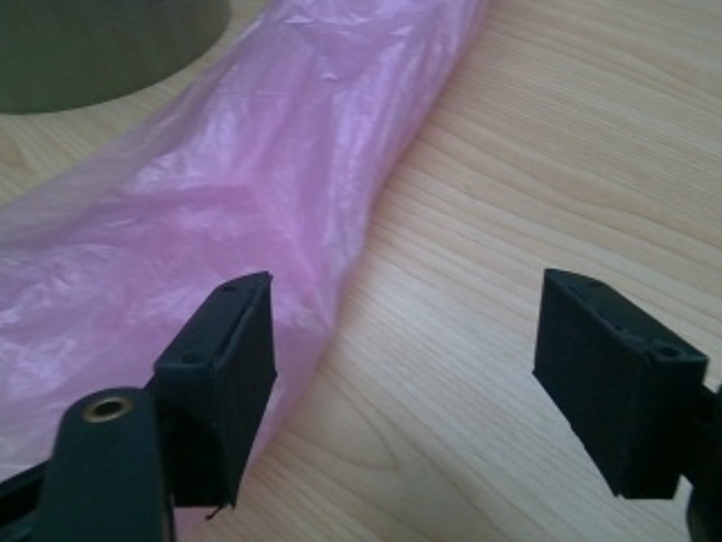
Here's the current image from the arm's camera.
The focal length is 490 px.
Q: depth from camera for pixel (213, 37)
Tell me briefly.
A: 25.0 centimetres or so.
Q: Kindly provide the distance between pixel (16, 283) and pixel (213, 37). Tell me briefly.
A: My estimate is 15.7 centimetres.
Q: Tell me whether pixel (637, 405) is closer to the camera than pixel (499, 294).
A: yes
